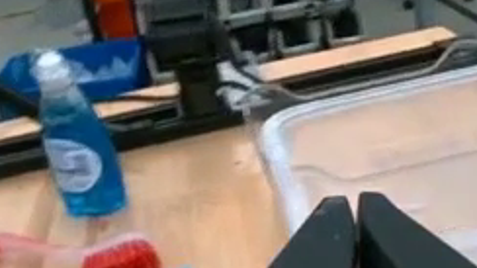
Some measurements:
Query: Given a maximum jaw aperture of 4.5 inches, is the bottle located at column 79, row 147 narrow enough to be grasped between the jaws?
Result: yep
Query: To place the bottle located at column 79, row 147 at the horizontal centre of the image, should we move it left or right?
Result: right
